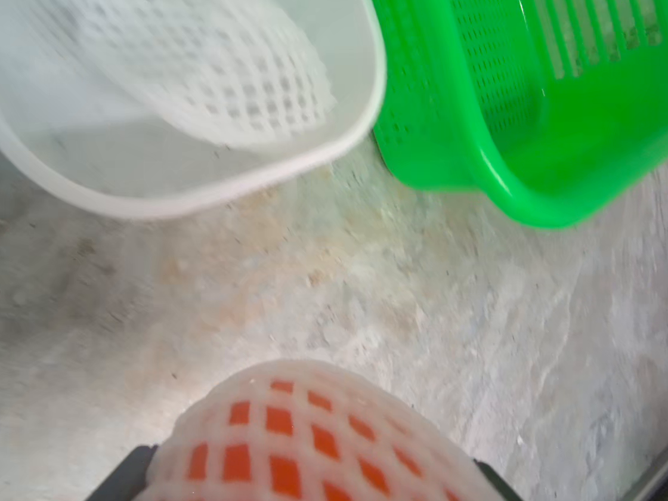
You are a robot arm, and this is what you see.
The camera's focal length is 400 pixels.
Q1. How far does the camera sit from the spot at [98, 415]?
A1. ~6.7 inches.

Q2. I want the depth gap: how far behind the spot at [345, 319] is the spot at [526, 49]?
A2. ~4.4 inches.

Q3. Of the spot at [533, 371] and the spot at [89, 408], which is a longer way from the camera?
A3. The spot at [533, 371].

